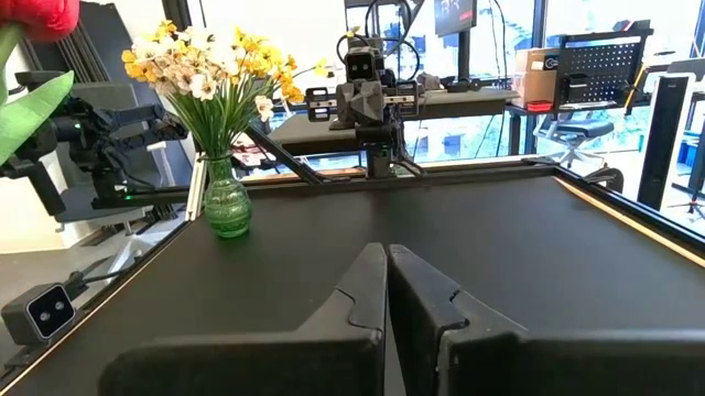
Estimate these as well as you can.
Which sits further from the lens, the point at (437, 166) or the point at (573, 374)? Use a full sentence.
Out of the point at (573, 374) and the point at (437, 166), the one further from the camera is the point at (437, 166).
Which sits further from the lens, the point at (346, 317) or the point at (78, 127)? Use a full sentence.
Out of the point at (78, 127) and the point at (346, 317), the one further from the camera is the point at (78, 127).
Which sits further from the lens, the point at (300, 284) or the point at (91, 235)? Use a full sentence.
Out of the point at (91, 235) and the point at (300, 284), the one further from the camera is the point at (91, 235).
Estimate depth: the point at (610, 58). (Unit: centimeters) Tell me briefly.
The point at (610, 58) sits 212.5 centimeters from the camera.
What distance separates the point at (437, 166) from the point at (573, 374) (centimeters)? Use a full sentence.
The point at (437, 166) and the point at (573, 374) are 81.5 centimeters apart.
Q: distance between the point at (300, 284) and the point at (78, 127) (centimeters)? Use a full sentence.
The real-world distance between the point at (300, 284) and the point at (78, 127) is approximately 56.2 centimeters.
